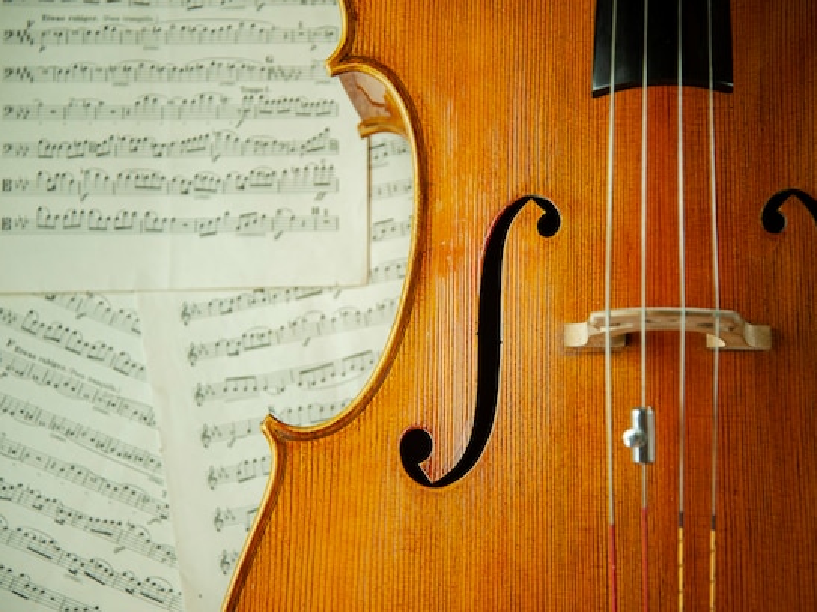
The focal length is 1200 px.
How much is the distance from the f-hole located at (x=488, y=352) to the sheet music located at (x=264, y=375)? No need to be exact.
About 21 cm.
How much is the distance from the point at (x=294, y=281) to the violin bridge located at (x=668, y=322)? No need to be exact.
About 27 cm.
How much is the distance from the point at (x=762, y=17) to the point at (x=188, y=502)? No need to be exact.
About 40 cm.
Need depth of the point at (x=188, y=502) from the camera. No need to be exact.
It's roughly 68 cm from the lens.
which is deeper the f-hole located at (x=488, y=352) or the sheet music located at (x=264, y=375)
It's the sheet music.
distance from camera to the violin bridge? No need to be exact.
Approximately 49 cm.
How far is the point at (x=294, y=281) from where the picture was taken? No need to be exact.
69 cm.
